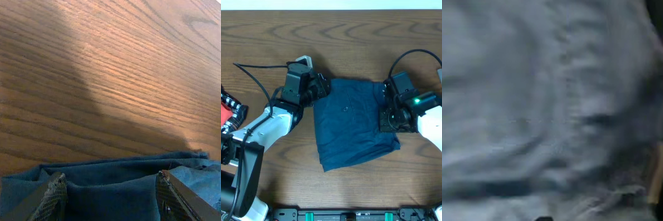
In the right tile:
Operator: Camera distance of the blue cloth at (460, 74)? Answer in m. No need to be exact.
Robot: approx. 0.19 metres
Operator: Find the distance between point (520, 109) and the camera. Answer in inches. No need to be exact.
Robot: approx. 7 inches
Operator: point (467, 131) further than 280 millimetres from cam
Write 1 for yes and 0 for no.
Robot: 0
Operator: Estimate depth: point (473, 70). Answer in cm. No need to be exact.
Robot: approx. 19 centimetres
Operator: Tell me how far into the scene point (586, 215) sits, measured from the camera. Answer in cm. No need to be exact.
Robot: approx. 19 centimetres
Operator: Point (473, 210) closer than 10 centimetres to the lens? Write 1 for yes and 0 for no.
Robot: 0
